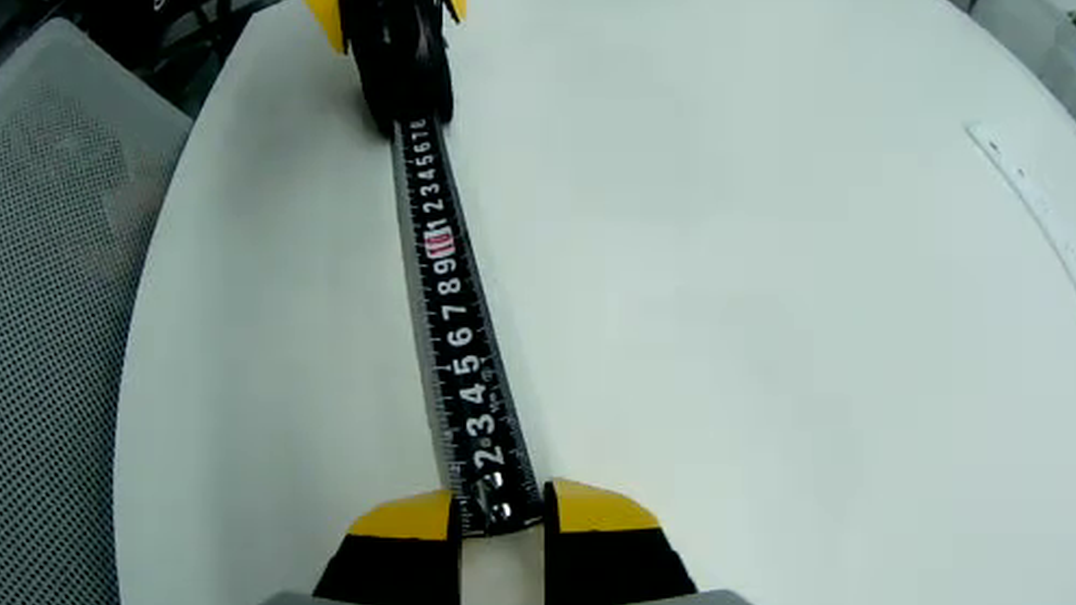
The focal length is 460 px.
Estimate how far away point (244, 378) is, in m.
0.16
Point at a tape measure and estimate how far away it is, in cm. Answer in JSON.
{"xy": [474, 419], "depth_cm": 12.7}
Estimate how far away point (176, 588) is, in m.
0.11
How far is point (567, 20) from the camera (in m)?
0.30
